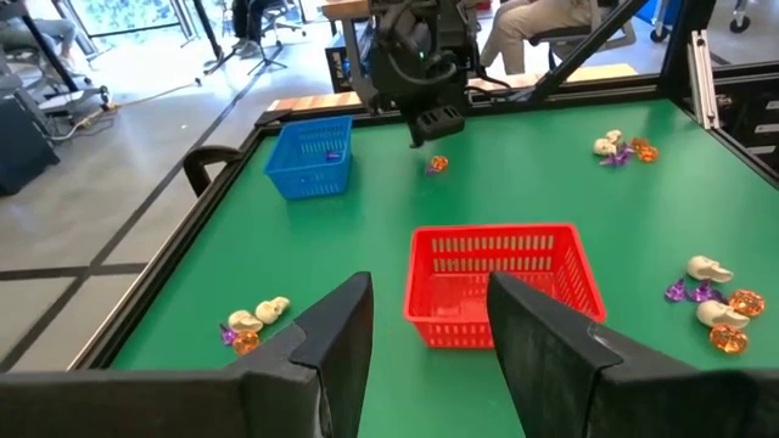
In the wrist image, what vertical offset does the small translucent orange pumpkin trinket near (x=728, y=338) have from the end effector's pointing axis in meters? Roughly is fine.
down by 0.14 m
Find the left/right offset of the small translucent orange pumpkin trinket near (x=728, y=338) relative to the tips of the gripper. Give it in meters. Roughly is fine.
right by 0.26 m
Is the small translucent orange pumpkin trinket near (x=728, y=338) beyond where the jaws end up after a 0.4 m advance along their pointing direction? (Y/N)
N
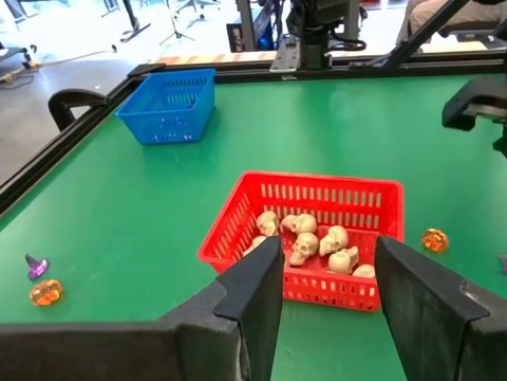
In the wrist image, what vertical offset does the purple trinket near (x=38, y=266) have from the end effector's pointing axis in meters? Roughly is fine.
down by 0.12 m
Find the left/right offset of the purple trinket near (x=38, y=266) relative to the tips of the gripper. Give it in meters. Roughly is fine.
left by 0.25 m
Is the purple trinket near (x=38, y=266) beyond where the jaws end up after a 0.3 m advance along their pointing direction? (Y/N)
N
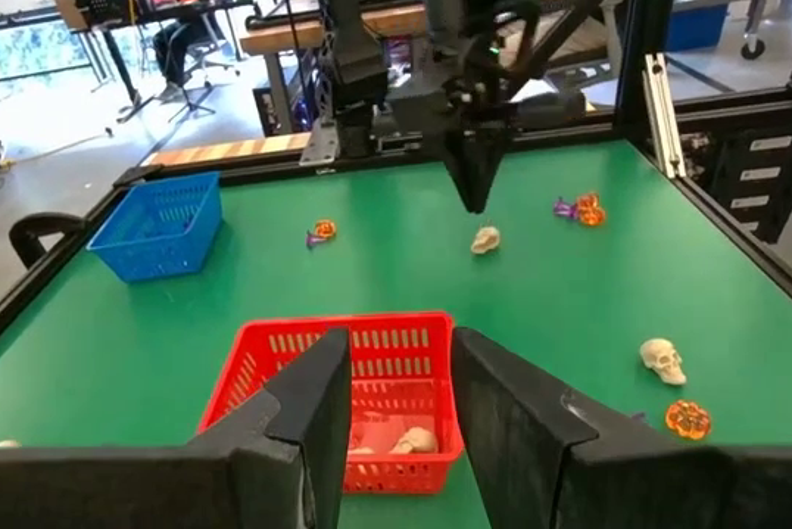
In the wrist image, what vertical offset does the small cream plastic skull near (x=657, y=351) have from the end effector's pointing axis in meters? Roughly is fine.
down by 0.11 m
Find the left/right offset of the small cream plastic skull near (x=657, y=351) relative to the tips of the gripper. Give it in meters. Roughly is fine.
right by 0.20 m
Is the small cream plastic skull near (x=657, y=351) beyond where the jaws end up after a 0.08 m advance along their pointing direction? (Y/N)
Y
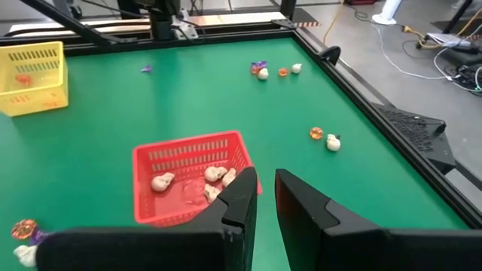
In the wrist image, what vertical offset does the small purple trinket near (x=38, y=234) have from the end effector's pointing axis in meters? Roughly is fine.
down by 0.16 m
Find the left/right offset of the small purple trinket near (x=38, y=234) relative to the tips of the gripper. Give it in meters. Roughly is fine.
left by 0.26 m
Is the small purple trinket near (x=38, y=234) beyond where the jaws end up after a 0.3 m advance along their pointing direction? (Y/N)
N
